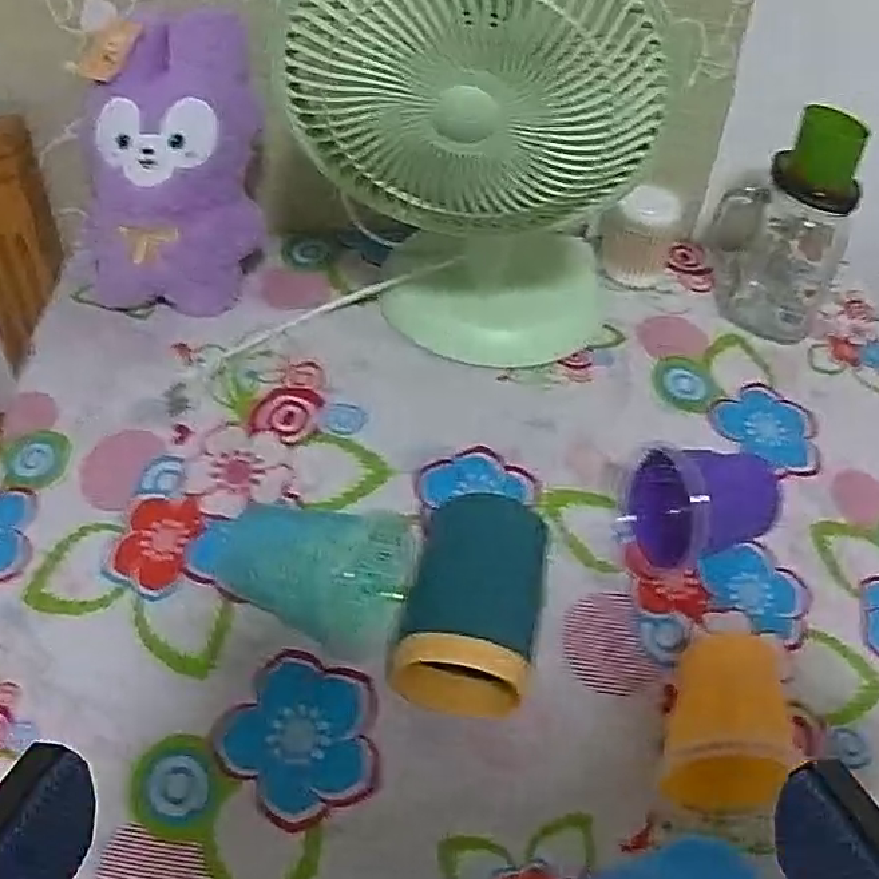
Prompt: To end up at the orange cup at pixel (731, 721), does the purple plush have to move farther from the camera or closer to it? Return JSON.
Response: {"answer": "closer"}

Prompt: vertically in the picture, does the orange cup at pixel (731, 721) go down or up to reach the light teal cup at pixel (309, 570)? Return JSON.
Response: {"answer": "up"}

Prompt: Based on the image, is the dark teal cup at pixel (472, 608) less than 3 cm across? Return JSON.
Response: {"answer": false}

Prompt: Looking from the orange cup at pixel (731, 721) in the image, is the purple cup at pixel (697, 497) up or down? Return JSON.
Response: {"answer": "up"}

Prompt: The green fan doesn't move. Which way, right or left, does the orange cup at pixel (731, 721) need to travel in the image to reach it? Return JSON.
Response: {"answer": "left"}

Prompt: camera frame: the location of the purple cup at pixel (697, 497) relative to the dark teal cup at pixel (472, 608), as left/right, up/down, forward/back distances? I need it in cm. Positive means right and down and forward. Return JSON.
Response: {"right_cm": 12.0, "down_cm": -5.4, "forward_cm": 2.7}

